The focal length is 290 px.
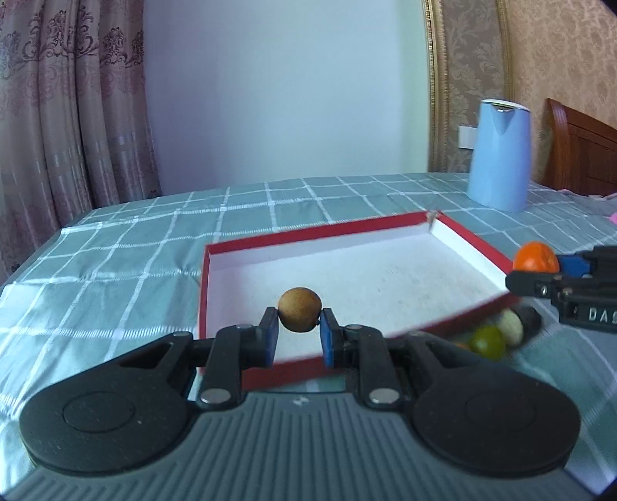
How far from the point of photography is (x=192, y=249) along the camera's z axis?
0.386 meters

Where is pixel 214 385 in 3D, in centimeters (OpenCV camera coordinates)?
(-2.2, 3.6, 6.5)

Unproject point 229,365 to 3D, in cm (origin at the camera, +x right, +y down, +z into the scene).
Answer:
(-2.1, 3.4, 7.5)

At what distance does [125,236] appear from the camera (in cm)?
44.1

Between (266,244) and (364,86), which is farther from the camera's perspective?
(364,86)

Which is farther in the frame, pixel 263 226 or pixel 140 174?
pixel 140 174

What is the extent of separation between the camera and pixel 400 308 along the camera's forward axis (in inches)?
10.30

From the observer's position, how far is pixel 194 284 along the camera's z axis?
311 millimetres

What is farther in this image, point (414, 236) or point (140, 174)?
point (140, 174)

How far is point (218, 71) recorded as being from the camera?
1023 mm

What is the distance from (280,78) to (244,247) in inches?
38.12

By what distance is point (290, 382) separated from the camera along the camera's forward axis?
185 millimetres

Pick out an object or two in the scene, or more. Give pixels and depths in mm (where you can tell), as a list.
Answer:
- wooden chair (577, 153)
- small round brown fruit (299, 315): 139 mm
- red box (471, 235): 324 mm

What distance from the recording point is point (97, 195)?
0.854 m

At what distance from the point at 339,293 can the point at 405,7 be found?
3.975 ft

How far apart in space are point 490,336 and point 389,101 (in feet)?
3.562

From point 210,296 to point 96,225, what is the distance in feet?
1.296

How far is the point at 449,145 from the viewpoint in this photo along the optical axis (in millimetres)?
978
